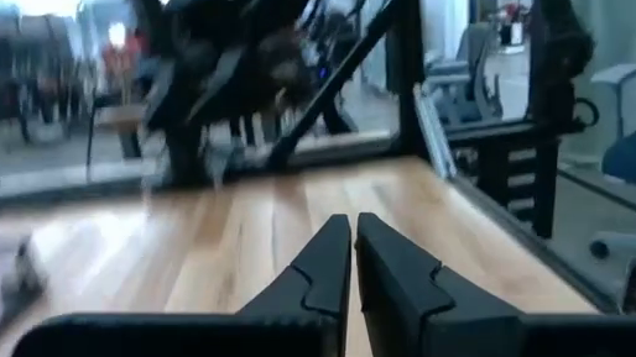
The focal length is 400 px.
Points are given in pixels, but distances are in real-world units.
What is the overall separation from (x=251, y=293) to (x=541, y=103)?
566 mm

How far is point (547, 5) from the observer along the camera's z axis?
0.598 meters

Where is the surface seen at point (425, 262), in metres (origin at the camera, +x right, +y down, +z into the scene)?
(0.020, 0.016, 0.077)

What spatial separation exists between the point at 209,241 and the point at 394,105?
0.380 metres

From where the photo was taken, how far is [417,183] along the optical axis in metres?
0.549

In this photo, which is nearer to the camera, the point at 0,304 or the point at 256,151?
the point at 0,304

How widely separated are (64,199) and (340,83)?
46.6 cm

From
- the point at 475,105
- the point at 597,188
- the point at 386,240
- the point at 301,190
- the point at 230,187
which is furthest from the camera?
the point at 597,188

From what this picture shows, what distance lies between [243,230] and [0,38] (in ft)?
17.475

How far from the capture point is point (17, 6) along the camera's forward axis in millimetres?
4290

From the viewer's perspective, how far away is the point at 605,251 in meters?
1.749

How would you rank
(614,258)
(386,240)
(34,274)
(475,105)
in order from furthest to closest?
1. (475,105)
2. (614,258)
3. (34,274)
4. (386,240)

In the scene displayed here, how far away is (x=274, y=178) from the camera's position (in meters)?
0.635

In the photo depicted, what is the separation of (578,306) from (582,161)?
2.863 meters

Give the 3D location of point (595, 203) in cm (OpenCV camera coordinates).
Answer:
(158.5, 14.1, 225.8)

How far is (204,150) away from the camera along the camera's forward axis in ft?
2.115

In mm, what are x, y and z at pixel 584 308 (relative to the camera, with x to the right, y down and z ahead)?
(191, 93, 286)

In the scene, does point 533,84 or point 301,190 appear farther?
point 533,84

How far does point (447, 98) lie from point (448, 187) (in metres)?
1.945

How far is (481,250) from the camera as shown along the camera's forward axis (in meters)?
0.372

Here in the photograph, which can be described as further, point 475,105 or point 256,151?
point 475,105

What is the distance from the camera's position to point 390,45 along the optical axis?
59.7cm

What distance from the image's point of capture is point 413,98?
61.4 cm
